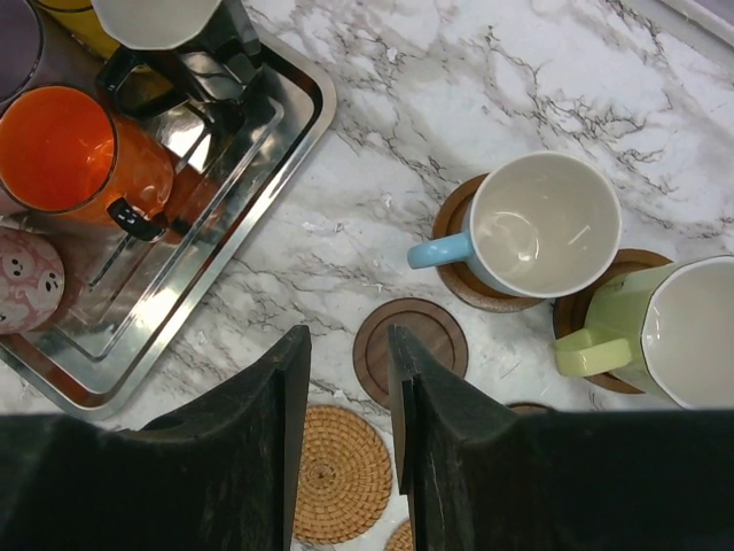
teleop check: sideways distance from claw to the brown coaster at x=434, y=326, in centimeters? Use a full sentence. The left-right offset of the brown coaster at x=434, y=326 with respect to the end effector is 5.9 cm to the right.
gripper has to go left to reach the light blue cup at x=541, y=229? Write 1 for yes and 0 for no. 0
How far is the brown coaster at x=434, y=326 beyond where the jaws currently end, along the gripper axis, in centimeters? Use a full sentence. Ignoring sideways offset, the brown coaster at x=434, y=326 is ahead of the fingertips along the tool axis by 11.4 cm.
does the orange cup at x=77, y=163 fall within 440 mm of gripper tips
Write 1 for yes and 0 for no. 1
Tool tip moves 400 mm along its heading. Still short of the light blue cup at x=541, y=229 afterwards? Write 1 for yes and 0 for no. 0
